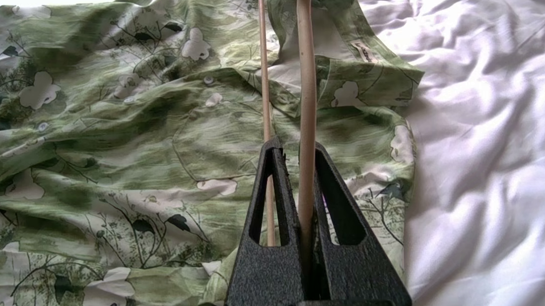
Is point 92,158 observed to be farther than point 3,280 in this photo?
Yes

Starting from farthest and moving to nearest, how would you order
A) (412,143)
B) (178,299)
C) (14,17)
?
(14,17) > (412,143) > (178,299)

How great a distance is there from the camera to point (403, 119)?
1.131 feet

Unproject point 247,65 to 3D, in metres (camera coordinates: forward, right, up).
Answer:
(0.419, -0.033, 0.115)

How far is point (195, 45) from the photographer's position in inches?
17.07

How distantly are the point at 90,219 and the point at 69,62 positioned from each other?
24.3 cm

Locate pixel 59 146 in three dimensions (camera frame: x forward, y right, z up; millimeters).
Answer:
(353, -240, 8)

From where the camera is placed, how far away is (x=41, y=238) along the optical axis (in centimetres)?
31.2

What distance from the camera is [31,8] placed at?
41.5 centimetres

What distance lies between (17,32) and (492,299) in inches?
23.85

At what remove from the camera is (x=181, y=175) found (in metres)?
0.343

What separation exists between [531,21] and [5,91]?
0.711 m

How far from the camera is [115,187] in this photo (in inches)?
13.34

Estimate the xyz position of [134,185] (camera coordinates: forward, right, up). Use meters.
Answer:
(0.341, -0.149, -0.035)

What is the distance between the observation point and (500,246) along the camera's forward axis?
0.295 meters

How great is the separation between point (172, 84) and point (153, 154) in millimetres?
102

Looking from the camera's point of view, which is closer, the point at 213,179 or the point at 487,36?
the point at 213,179

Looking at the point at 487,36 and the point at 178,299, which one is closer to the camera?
the point at 178,299

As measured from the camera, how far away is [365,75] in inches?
14.03

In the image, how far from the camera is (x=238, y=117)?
377 mm

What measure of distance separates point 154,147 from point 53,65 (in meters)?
0.193

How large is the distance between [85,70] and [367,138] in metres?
0.378

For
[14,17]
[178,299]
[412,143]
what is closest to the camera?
[178,299]
